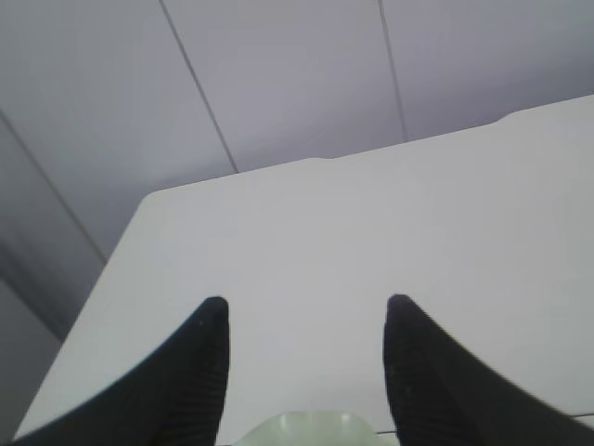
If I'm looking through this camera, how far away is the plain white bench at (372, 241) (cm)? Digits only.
71.0
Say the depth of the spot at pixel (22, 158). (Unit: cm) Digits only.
107.4
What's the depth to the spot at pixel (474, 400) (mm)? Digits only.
73
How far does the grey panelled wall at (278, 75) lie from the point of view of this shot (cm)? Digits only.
95.5
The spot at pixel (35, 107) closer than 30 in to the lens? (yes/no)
no
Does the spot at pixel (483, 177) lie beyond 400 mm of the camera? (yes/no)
yes
